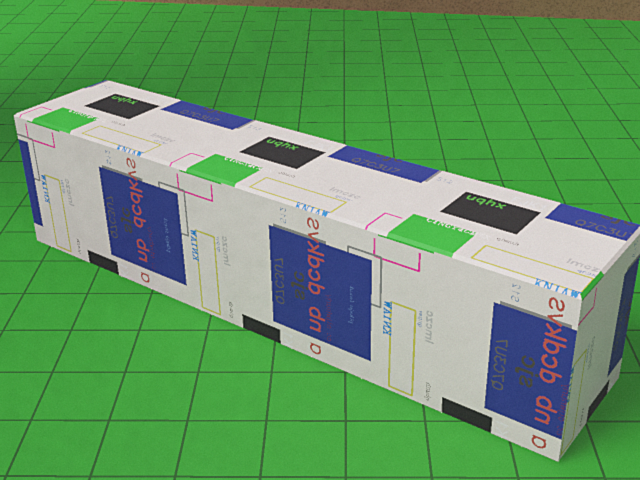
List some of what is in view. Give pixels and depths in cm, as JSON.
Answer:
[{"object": "box", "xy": [344, 255], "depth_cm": 23.2}]

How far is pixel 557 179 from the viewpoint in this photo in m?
0.353

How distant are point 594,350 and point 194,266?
0.115 metres

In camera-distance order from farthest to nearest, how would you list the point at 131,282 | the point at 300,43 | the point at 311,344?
the point at 300,43, the point at 131,282, the point at 311,344

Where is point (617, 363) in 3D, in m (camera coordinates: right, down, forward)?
(0.077, 0.032, 0.239)

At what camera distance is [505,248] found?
214 mm

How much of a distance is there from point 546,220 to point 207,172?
0.298 ft

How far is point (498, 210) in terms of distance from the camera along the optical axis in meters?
0.230

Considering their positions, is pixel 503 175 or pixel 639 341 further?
pixel 503 175

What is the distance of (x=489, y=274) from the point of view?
20.7 centimetres

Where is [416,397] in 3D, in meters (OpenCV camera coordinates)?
(0.025, 0.040, 0.237)

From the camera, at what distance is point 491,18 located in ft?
1.784

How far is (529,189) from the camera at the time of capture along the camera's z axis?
34.6 cm

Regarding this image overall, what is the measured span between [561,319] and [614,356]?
0.042 meters

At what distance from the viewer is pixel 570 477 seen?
21.4 centimetres

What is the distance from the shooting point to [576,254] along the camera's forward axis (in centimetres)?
21.1

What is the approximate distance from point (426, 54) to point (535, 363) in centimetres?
30.4

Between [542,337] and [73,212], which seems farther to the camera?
[73,212]
